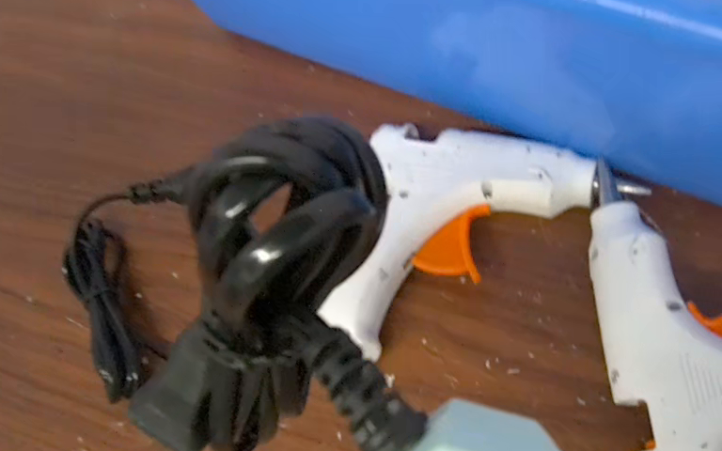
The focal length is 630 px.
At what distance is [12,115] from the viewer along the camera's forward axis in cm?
44.5

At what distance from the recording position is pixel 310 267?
0.102m

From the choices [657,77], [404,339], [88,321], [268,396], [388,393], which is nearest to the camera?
[388,393]

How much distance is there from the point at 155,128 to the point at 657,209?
0.943 feet

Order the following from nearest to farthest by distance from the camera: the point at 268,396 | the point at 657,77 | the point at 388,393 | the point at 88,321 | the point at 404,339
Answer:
the point at 388,393 < the point at 268,396 < the point at 657,77 < the point at 404,339 < the point at 88,321

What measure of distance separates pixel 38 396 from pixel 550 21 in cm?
28.9

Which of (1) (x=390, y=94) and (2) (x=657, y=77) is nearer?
(2) (x=657, y=77)

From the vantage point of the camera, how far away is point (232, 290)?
0.323 ft

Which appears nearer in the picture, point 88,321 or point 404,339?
point 404,339

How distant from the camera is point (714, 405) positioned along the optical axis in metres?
0.198

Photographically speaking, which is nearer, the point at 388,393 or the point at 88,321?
the point at 388,393

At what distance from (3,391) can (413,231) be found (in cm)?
22.4

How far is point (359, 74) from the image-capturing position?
33.4 centimetres

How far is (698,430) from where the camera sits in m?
0.198

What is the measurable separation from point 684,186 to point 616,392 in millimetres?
88

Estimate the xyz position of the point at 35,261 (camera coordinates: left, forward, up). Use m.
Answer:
(0.179, 0.371, -0.020)

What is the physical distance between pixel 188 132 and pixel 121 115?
2.18 inches

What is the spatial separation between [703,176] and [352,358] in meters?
0.196

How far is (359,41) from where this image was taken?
29.2 cm

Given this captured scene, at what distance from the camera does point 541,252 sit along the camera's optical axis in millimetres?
275

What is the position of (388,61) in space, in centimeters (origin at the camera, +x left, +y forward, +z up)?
(-1.5, 29.6, 7.1)

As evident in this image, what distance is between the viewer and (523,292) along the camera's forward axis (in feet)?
0.885

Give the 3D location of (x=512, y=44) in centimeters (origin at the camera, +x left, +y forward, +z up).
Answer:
(-5.5, 22.1, 5.9)
